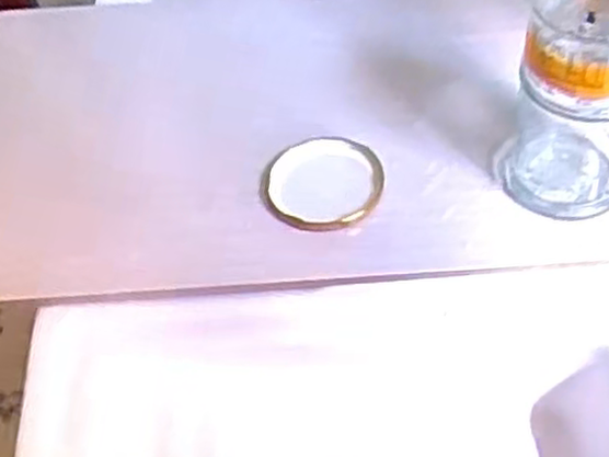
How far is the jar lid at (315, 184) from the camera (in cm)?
56.4
